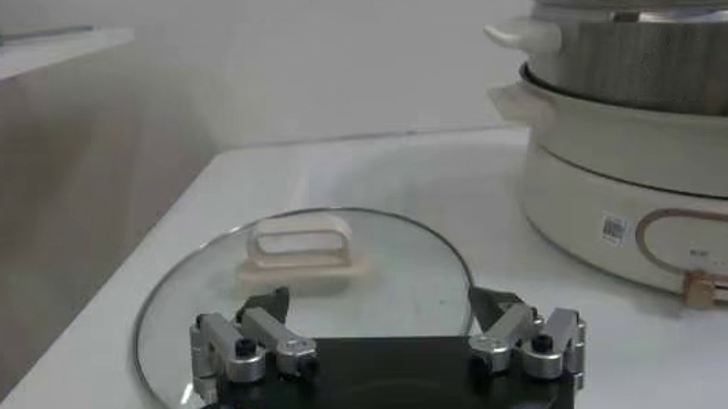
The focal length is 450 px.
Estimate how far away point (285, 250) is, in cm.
37.7
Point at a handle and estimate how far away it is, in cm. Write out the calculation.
Pixel: (532, 36)
Edges: (486, 36), (561, 36)
Span in pixels = 561 − 486 = 75 px
Real span ≈ 6.1 cm
Distance from the camera = focal length × real span ÷ span in pixels = 450 × 6.1 ÷ 75 = 36.6 cm
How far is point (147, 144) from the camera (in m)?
0.764
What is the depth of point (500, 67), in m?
0.683
